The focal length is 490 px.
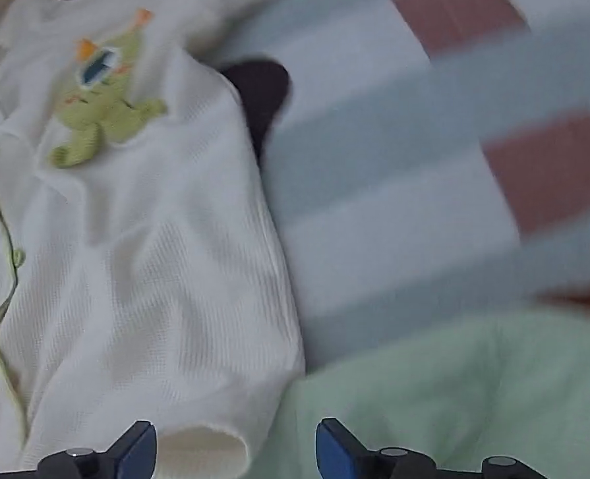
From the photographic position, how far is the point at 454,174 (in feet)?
0.831

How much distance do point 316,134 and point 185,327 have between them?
0.137 meters

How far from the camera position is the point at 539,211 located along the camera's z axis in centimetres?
22.8

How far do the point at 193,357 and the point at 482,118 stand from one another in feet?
0.678

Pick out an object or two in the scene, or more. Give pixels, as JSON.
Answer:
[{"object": "cream cuff", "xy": [205, 454]}]

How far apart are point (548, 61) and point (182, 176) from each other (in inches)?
9.40

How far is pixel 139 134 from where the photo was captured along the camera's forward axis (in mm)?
343

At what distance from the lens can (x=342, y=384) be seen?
0.712 ft

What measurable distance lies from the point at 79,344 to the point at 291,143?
188 millimetres

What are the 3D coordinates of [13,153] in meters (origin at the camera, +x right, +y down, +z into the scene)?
(-0.256, -0.089, 0.402)

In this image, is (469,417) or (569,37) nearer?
(469,417)

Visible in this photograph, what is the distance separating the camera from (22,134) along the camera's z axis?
1.322ft

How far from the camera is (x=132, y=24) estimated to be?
1.296 ft

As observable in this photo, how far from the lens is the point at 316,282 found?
263mm

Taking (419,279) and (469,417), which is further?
(419,279)

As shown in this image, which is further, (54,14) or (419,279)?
(54,14)

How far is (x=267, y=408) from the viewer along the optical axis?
22.1 centimetres

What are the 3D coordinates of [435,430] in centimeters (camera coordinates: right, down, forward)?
(6.1, 7.8, 19.2)
